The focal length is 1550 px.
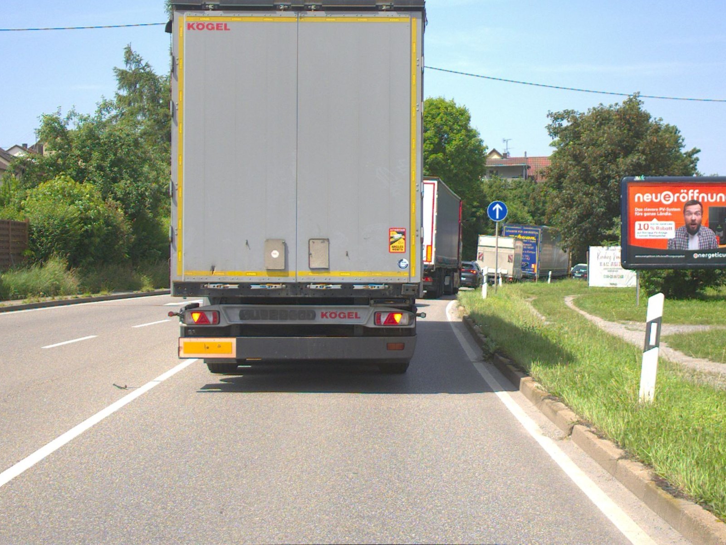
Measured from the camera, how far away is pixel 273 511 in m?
8.80

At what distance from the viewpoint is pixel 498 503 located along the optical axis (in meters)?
9.11

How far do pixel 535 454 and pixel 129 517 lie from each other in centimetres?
369

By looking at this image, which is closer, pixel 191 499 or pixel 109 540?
pixel 109 540

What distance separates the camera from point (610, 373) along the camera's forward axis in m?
15.4

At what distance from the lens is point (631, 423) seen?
11.4 m

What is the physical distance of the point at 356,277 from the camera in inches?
607

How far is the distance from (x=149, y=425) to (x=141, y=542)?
5080 mm

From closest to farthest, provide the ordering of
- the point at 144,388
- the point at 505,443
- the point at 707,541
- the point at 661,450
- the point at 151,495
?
the point at 707,541 → the point at 151,495 → the point at 661,450 → the point at 505,443 → the point at 144,388

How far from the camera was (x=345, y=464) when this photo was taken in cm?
1072

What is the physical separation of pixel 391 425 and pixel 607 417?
217 cm

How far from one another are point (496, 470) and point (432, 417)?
3059 mm

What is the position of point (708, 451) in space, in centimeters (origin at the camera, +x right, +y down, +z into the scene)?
(213, 109, 957)

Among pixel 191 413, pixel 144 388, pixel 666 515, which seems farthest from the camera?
pixel 144 388

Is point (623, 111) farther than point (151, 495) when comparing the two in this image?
Yes

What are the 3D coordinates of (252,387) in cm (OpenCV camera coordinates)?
(-113, 117, 1597)

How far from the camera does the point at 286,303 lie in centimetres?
1900

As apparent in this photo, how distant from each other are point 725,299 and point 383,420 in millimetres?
41278

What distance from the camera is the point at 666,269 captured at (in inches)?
2118

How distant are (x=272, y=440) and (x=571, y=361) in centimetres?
566

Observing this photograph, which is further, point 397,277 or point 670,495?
point 397,277

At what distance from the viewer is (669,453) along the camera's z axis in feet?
32.0

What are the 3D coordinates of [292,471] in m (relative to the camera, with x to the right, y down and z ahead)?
(-0.47, 1.31, 10.36)
